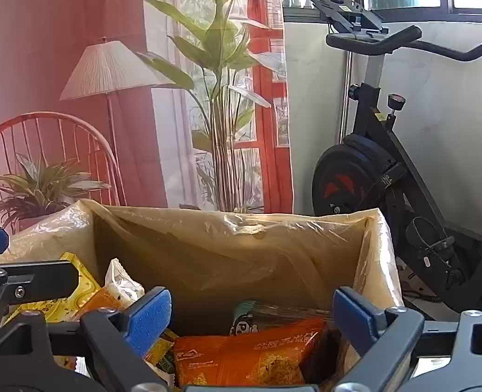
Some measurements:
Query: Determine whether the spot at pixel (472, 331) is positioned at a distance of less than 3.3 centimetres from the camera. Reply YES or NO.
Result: NO
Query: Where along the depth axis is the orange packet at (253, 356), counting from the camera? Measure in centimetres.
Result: I'd estimate 23.2 centimetres.
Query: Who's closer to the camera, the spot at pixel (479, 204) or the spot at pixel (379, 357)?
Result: The spot at pixel (379, 357) is nearer the lens.
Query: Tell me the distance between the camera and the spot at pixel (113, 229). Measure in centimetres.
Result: Its depth is about 34.1 centimetres.
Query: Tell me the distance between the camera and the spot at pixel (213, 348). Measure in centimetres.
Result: It's 26.0 centimetres away.
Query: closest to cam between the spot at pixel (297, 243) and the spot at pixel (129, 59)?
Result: I'd say the spot at pixel (297, 243).
